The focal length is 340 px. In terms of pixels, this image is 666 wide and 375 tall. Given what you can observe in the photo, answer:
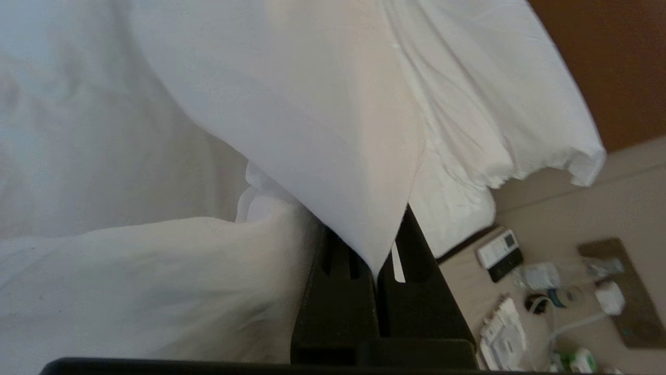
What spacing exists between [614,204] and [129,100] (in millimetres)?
1008

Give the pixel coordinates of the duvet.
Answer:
(323, 125)

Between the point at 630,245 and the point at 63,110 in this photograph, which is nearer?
the point at 63,110

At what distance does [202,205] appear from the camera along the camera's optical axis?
0.374m

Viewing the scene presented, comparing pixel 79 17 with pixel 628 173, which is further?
pixel 628 173

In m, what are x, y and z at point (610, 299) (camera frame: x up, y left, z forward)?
(-0.254, -0.657, 0.792)

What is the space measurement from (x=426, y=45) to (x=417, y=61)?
4.1cm

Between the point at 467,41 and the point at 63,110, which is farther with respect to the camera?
the point at 467,41

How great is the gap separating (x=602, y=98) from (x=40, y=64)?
3.286 ft

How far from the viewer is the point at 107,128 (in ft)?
1.182

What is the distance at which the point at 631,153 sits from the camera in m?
0.771

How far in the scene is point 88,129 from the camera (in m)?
0.349

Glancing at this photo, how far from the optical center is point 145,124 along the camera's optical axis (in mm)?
367

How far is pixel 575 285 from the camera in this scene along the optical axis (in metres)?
0.864

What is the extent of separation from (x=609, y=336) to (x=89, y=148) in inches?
44.52

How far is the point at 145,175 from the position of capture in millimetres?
367

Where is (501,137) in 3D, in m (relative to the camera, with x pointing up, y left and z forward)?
(0.132, -0.401, 0.803)

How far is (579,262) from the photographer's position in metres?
0.854
